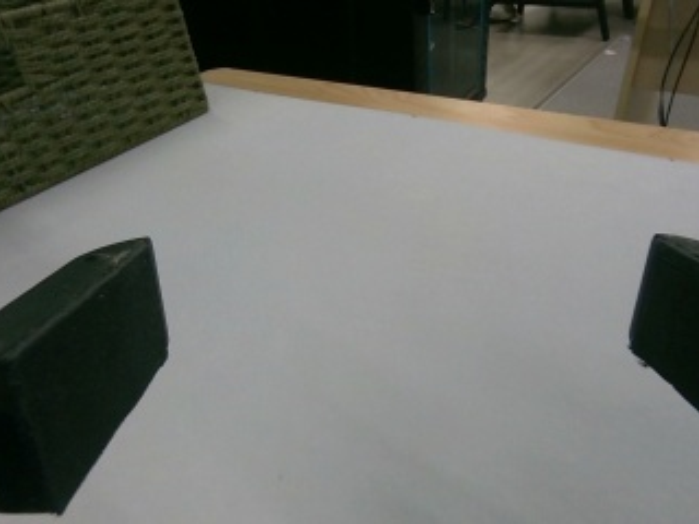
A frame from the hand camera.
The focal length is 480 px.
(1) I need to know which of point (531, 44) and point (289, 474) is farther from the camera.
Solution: point (531, 44)
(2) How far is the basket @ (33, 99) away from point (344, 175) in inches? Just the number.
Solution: 9.5
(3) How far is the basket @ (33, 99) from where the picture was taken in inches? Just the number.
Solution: 14.2
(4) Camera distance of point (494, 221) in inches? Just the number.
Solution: 10.9
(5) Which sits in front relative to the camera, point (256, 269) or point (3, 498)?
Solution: point (3, 498)
